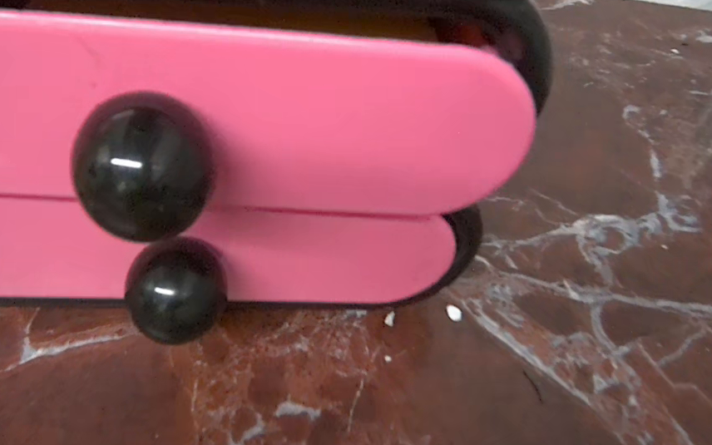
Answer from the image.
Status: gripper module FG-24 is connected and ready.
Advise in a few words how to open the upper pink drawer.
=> Grip its knob and pull gently.
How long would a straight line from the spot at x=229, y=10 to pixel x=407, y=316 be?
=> 5.4in
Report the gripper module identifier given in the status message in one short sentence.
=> The gripper module is FG-24.
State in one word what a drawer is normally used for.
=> Storage
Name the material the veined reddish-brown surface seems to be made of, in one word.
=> Marble
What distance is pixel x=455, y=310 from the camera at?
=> 8.8in
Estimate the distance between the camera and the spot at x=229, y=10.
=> 4.5in
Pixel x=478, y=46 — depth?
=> 4.9in
